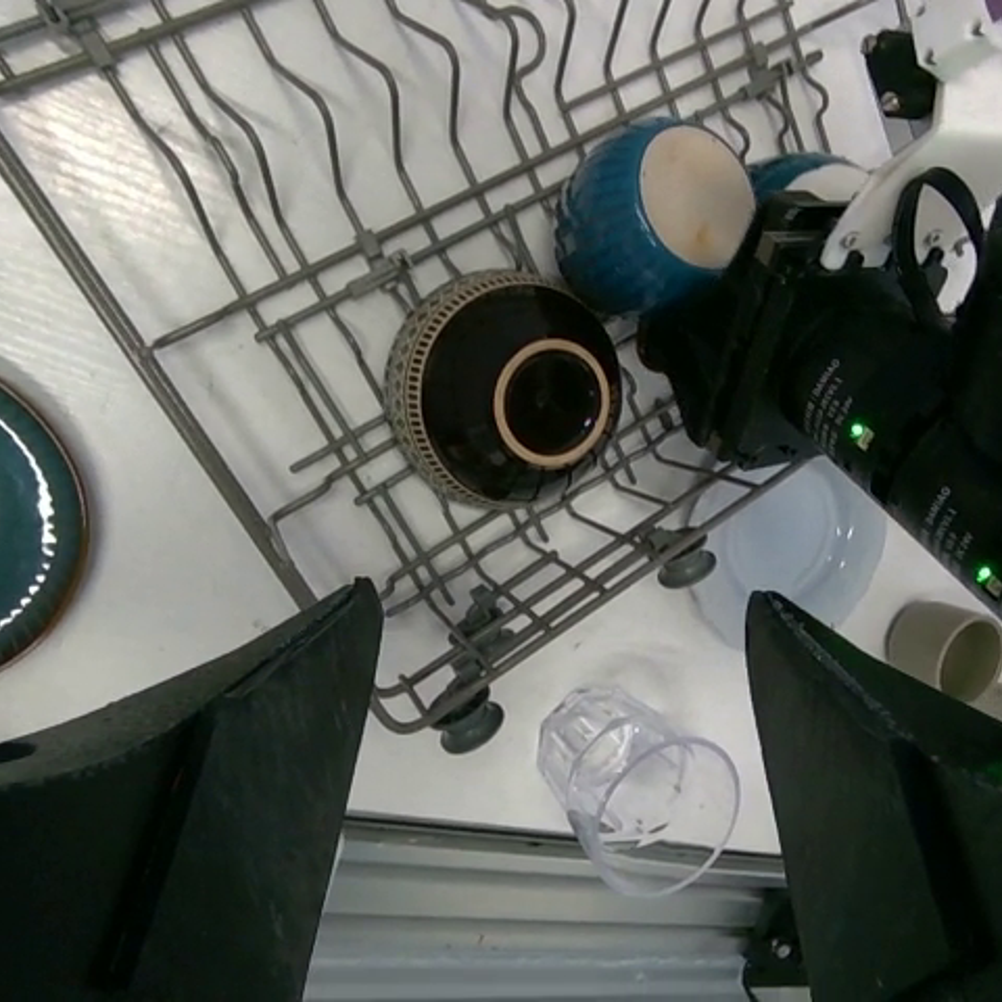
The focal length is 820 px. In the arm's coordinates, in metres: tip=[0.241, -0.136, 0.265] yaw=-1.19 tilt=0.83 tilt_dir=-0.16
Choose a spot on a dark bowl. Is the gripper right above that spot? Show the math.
Dark bowl: pixel (502, 385)
Where the gripper would land: (313, 448)
Gap right in the image ≈ 0.064 m
Gap up in the image ≈ 0.030 m
Image right, in the arm's axes = (cos(yaw), sin(yaw)) = (cos(-1.19), sin(-1.19)) = (0.372, -0.928)
Image up, in the arm's axes = (-sin(yaw), cos(yaw)) = (0.928, 0.372)
Move = gap right × image right + gap up × image up = 0.064 × (0.372, -0.928) + 0.030 × (0.928, 0.372) = (0.052, -0.048) m
Target = tip + move = (0.241, -0.136) + (0.052, -0.048) = (0.293, -0.184) m
Length of the move = √(0.052² + (-0.048)²) = 0.071 m
Lined up (within 0.02 m)? 0.071 ≥ 0.02, so no
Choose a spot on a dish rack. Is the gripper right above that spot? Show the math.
Dish rack: pixel (437, 124)
Where the gripper would land: (313, 448)
Gap right in the image ≈ 0.061 m
Gap up in the image ≈ 0.145 m
Image right, in the arm's axes = (cos(yaw), sin(yaw)) = (cos(-1.19), sin(-1.19)) = (0.372, -0.928)
Image up, in the arm's axes = (-sin(yaw), cos(yaw)) = (0.928, 0.372)
Move = gap right × image right + gap up × image up = 0.061 × (0.372, -0.928) + 0.145 × (0.928, 0.372) = (0.157, -0.003) m
Target = tip + move = (0.241, -0.136) + (0.157, -0.003) = (0.398, -0.139) m
Length of the move = √(0.157² + (-0.003)²) = 0.157 m
Lined up (within 0.02 m)? 0.157 ≥ 0.02, so no
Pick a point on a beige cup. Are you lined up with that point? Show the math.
Beige cup: pixel (946, 646)
Where the gripper would land: (313, 448)
Gap right in the image ≈ 0.370 m
Gap up in the image ≈ -0.141 m
Image right, in the arm's axes = (cos(yaw), sin(yaw)) = (cos(-1.19), sin(-1.19)) = (0.372, -0.928)
Image up, in the arm's axes = (-sin(yaw), cos(yaw)) = (0.928, 0.372)
Move = gap right × image right + gap up × image up = 0.370 × (0.372, -0.928) + (-0.141) × (0.928, 0.372) = (0.007, -0.396) m
Target = tip + move = (0.241, -0.136) + (0.007, -0.396) = (0.248, -0.532) m
Length of the move = √(0.007² + (-0.396)²) = 0.396 m
Lined up (within 0.02 m)? 0.396 ≥ 0.02, so no
